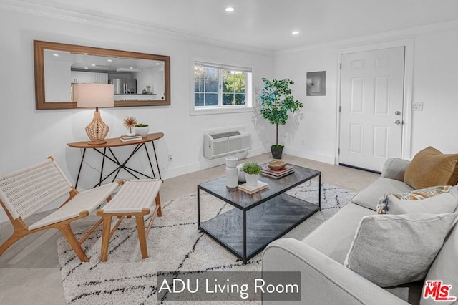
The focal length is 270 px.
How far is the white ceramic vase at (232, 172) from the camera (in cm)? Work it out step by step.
Edge pixels: (231, 156), (231, 188)
True size: about 27.6 cm
Apparent size = 188 - 156 = 32 px
Depth = focal length * true size / apparent size = 270 * 27.6 / 32 = 232.9 cm
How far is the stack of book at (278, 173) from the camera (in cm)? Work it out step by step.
Edge pixels: (260, 171), (294, 171)
True size: about 34.3 cm
Apparent size = 294 - 260 = 34 px
Depth = focal length * true size / apparent size = 270 * 34.3 / 34 = 272.4 cm
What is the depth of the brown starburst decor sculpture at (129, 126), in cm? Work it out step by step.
Edge pixels: (130, 116), (130, 134)
True size: about 23.8 cm
Apparent size = 134 - 116 = 18 px
Depth = focal length * true size / apparent size = 270 * 23.8 / 18 = 357.0 cm
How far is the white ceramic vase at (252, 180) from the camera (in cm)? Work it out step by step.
Edge pixels: (251, 173), (251, 187)
True size: about 11.8 cm
Apparent size = 187 - 173 = 14 px
Depth = focal length * true size / apparent size = 270 * 11.8 / 14 = 227.6 cm
